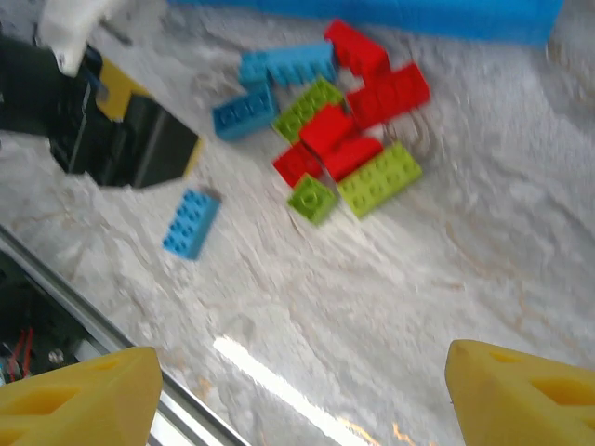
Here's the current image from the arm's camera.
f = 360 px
Grasp planning: width of the red lego at x=402, y=90? (in mm) A rough figure will do. Just the number.

34

Please work out how wide the blue brick at x=197, y=211 is. (in mm) A rough figure will do. Just the number.

35

Would you mind estimating how wide the lime green lego at x=393, y=169 is? (in mm) A rough figure will do. Just the number.

34

Distance of the lime green lego at x=393, y=169 from the lens? (in mm) A rough figure will do. Just the number.

293

Please tell me the depth of the blue brick at x=197, y=211 as seen from the camera. (in mm) A rough figure will do. Just the number.

350

Please determine how far apart the lime green lego at x=393, y=169 and the small lime green brick at x=312, y=199 are. (in mm) A rough figure will do. Just the number.

71

